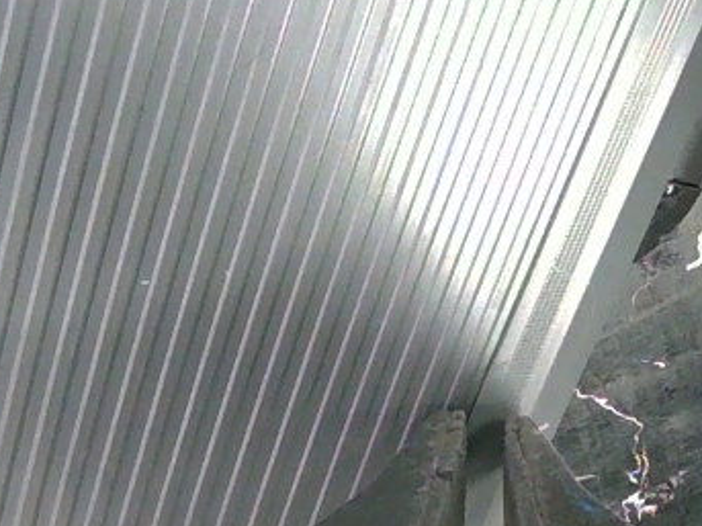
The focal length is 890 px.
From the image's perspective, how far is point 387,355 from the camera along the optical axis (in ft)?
0.452

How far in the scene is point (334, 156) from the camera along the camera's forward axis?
127 mm

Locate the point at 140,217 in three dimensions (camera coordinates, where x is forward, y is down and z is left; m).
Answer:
(0.127, -0.006, 0.028)

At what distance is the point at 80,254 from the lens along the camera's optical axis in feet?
0.419

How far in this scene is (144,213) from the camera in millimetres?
127

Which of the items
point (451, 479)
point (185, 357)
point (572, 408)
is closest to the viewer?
point (451, 479)

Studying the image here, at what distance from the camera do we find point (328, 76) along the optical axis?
0.123 meters

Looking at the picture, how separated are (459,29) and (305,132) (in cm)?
2.5

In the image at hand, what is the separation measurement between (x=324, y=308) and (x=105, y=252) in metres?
0.031

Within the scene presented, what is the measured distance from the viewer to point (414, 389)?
0.459 feet

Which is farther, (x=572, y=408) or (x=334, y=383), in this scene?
(x=572, y=408)

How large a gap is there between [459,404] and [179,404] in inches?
1.70

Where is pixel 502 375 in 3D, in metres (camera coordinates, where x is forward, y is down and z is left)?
(0.141, 0.018, -0.025)

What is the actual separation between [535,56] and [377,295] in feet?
0.136

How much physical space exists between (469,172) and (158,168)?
0.043 meters

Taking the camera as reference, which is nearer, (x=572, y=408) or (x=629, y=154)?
(x=629, y=154)

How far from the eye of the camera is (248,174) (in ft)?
0.414

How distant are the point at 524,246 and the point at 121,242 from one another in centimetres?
5.8

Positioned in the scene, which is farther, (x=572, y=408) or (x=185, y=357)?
(x=572, y=408)

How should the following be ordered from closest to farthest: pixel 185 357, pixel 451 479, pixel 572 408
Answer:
pixel 451 479 → pixel 185 357 → pixel 572 408

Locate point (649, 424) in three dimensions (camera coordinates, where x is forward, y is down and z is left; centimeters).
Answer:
(27.0, 5.2, -9.5)

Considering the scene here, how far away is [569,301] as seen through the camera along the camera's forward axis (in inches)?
5.43

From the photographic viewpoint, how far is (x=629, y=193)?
13.3 centimetres
